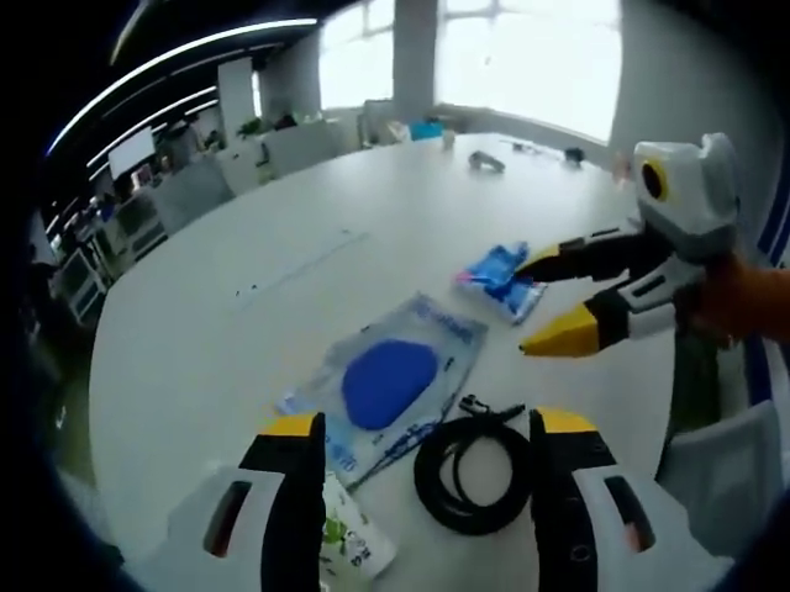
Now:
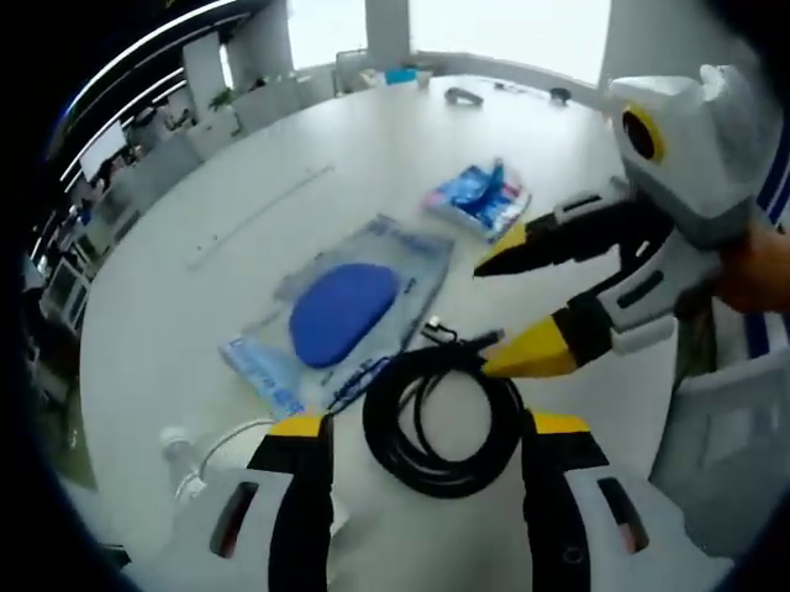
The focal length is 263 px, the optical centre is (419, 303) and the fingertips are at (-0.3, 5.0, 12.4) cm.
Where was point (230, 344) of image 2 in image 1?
[284, 401]
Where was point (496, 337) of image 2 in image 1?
[520, 408]
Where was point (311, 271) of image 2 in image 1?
[359, 343]
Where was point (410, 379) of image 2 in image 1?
[449, 441]
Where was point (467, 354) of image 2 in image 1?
[495, 424]
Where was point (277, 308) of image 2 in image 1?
[328, 373]
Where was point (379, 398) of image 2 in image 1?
[426, 458]
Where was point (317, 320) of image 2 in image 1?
[368, 387]
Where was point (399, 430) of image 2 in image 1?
[440, 481]
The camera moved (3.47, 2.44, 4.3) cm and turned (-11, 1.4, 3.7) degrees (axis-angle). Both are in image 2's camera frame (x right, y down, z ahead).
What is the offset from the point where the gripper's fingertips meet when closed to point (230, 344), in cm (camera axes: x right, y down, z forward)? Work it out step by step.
Match in image 1: (284, 401)
Lens distortion: too large to triangulate
Depth by eye: about 17.8 cm
Right of the camera: about -16.0 cm
Down from the camera: about 3.5 cm
Offset = (right, down, depth) - fingertips = (-16.0, 3.5, 17.8) - (-0.3, 5.0, 12.4) = (-15.7, -1.5, 5.4) cm
If I closed now, would that point be between the fingertips? no
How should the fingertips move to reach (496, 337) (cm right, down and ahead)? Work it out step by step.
Match in image 1: (520, 408)
Lens distortion: too large to triangulate
Depth by eye: about 19.3 cm
Right of the camera: about 5.9 cm
Down from the camera: about 2.6 cm
Offset = (right, down, depth) - fingertips = (5.9, 2.6, 19.3) - (-0.3, 5.0, 12.4) = (6.2, -2.4, 6.9) cm
If I closed now, would that point be between the fingertips? no
